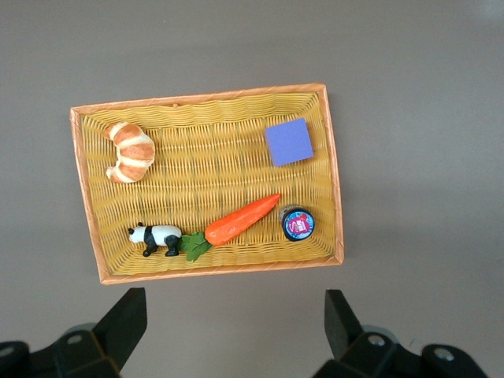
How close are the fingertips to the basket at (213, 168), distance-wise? 0.384m
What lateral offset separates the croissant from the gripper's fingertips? 0.177m to the left
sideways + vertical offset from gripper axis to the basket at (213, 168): 0.062m to the left, then 0.070m up
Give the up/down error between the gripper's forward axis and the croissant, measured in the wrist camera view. 0.107m up
